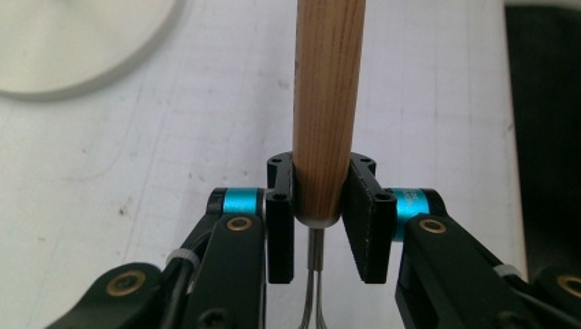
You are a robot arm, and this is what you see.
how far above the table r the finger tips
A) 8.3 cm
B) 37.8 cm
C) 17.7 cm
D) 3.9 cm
A) 8.3 cm

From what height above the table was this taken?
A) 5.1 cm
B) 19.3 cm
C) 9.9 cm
B) 19.3 cm

